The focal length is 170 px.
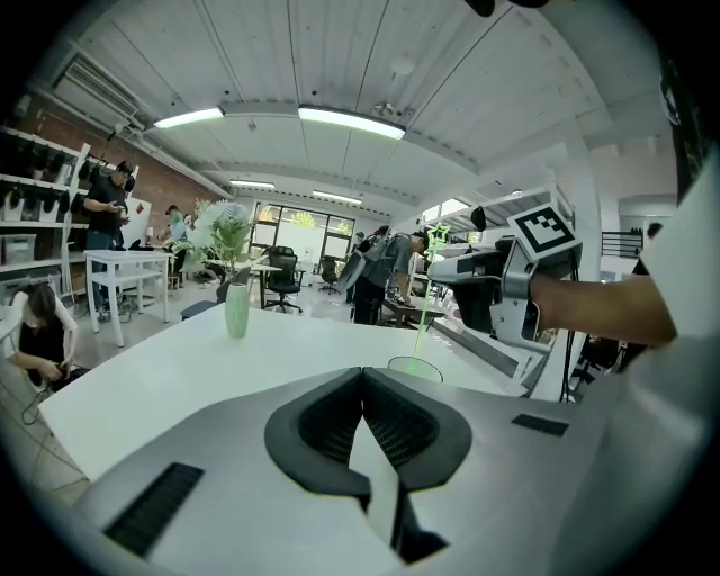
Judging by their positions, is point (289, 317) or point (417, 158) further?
point (417, 158)

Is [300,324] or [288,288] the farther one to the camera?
[288,288]

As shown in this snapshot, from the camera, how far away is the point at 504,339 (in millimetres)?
144

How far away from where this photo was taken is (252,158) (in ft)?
10.496

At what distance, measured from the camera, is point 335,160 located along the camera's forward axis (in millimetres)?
3275

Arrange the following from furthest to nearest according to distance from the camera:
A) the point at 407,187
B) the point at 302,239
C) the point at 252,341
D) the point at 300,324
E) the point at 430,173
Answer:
the point at 302,239 > the point at 407,187 > the point at 430,173 > the point at 300,324 > the point at 252,341

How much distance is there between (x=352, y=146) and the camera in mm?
2722

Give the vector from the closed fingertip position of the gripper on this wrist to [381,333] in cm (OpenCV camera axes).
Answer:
(7.3, 13.4, 55.3)

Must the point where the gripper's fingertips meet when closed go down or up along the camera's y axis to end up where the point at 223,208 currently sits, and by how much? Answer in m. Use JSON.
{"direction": "up", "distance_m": 0.213}

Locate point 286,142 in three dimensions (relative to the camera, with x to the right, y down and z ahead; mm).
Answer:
(-1511, -2904, 2659)

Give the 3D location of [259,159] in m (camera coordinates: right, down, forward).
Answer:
(-2.524, -3.153, 3.262)

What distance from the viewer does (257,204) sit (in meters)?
4.787

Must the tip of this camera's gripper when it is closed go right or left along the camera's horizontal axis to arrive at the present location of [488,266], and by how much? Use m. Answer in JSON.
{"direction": "right", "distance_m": 0.145}

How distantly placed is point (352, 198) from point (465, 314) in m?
5.014

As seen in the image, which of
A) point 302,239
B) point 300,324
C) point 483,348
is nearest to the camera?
point 300,324

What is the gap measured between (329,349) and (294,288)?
274.3 cm

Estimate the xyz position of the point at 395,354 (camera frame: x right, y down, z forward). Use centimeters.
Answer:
(10.4, 21.2, 50.1)

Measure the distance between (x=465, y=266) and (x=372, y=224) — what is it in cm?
577.3

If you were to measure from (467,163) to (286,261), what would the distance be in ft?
12.329

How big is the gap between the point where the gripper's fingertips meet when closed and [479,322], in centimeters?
17.0

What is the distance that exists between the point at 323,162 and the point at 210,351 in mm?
4411

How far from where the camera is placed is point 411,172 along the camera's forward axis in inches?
128.02

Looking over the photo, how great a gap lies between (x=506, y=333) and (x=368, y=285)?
169.3 cm

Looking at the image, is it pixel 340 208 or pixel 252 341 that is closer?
pixel 252 341

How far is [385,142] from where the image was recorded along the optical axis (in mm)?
2438

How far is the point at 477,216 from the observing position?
1612 mm

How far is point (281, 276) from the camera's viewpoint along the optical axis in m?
3.174
